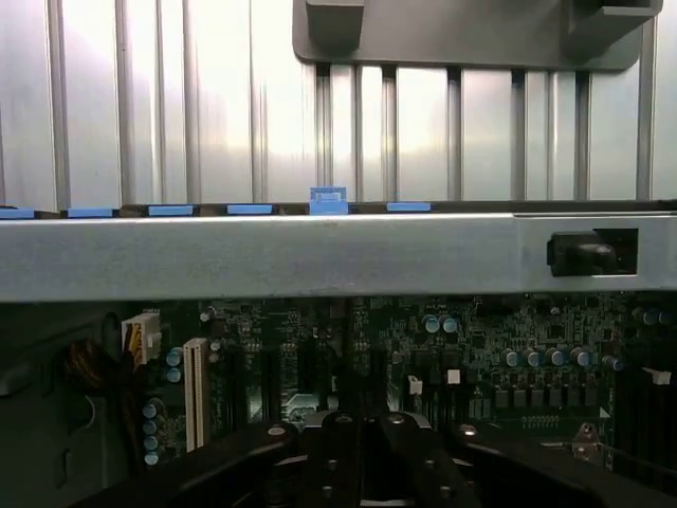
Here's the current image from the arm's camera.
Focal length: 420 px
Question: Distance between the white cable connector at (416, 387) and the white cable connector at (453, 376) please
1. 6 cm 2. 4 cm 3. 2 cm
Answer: 3

